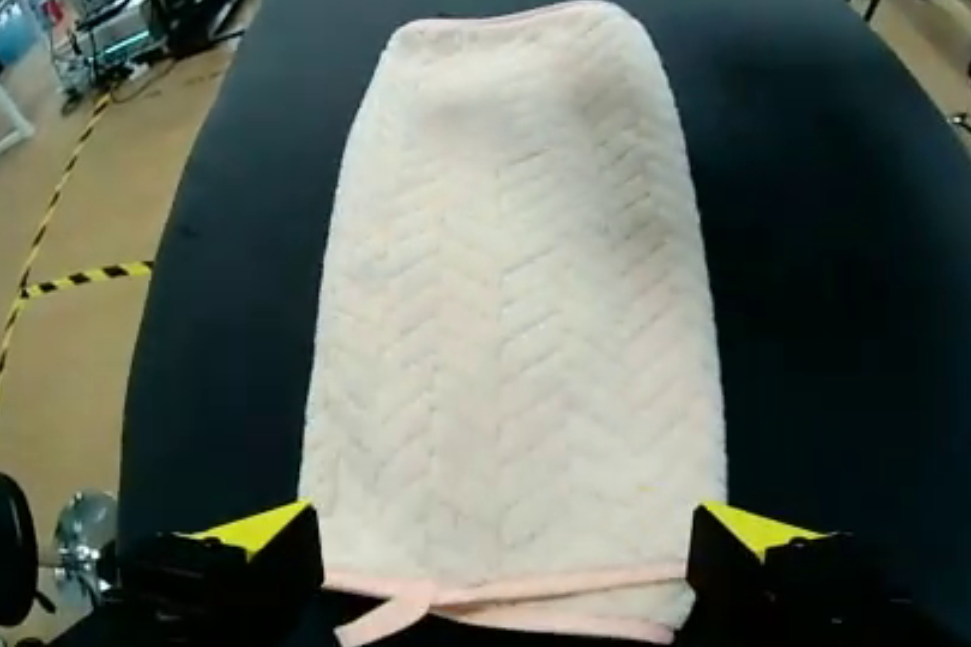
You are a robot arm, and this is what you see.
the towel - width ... 17.8 cm
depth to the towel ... 21.7 cm
